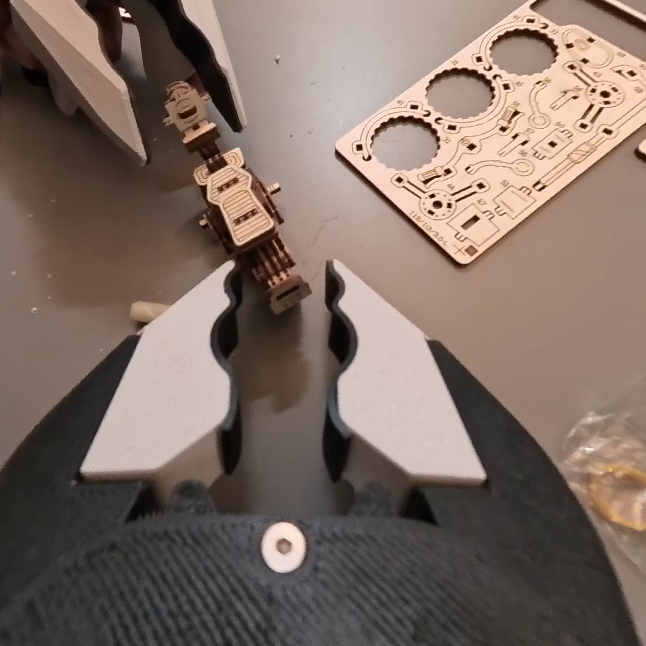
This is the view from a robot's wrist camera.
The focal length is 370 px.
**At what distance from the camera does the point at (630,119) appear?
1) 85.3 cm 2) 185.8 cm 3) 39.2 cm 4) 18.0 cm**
4) 18.0 cm

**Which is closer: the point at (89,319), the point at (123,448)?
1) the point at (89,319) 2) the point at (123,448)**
2) the point at (123,448)

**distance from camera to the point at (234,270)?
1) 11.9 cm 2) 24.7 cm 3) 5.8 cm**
1) 11.9 cm

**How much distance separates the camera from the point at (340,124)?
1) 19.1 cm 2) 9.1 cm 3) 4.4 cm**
1) 19.1 cm

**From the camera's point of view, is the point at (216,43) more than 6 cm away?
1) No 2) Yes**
2) Yes

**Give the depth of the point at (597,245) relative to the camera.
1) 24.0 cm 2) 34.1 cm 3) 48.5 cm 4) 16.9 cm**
4) 16.9 cm

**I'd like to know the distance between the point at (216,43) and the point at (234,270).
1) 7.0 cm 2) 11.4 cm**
2) 11.4 cm

